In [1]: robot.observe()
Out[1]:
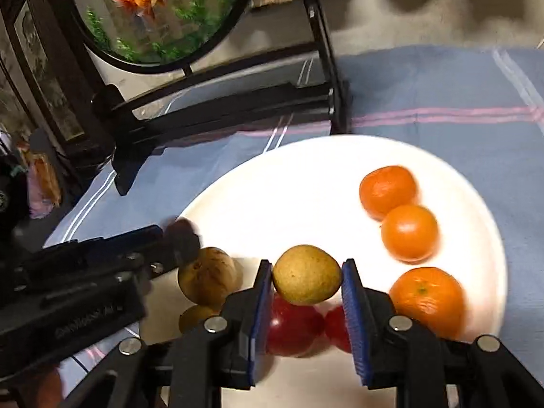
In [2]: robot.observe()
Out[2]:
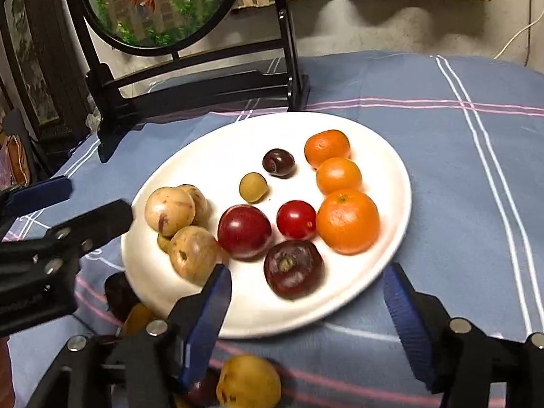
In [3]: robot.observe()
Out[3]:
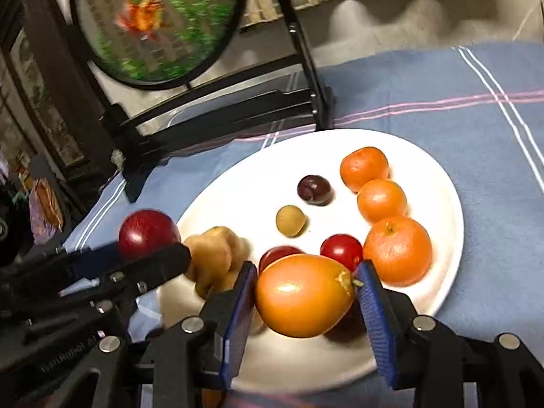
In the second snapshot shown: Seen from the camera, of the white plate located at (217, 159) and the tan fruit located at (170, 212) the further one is the white plate.
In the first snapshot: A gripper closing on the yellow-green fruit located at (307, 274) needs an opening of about 0.026 meters.
